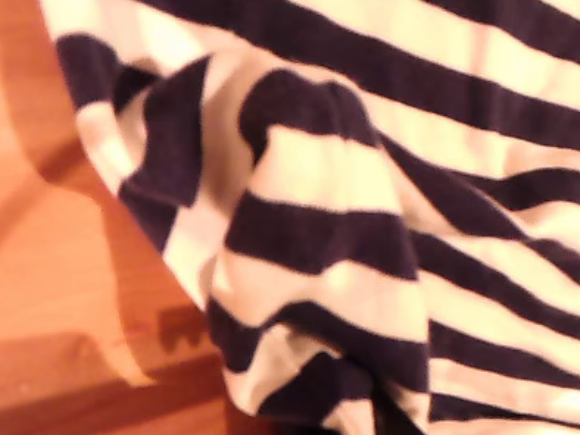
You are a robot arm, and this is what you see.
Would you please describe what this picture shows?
The picture shows a close-up of crumpled fabric with dark navy and cream stripes, lying over an orange-brown surface that looks like wood.

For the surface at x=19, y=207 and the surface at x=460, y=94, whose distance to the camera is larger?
The surface at x=460, y=94.

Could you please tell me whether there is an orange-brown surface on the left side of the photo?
Yes, there is an orange-brown surface on the left side.

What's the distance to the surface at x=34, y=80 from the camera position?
11.6 cm.

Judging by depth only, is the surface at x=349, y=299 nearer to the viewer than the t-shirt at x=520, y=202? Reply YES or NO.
YES.

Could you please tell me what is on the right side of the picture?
It is a piece of crumpled fabric, possibly a garment.

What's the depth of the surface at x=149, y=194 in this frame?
11.6 cm.

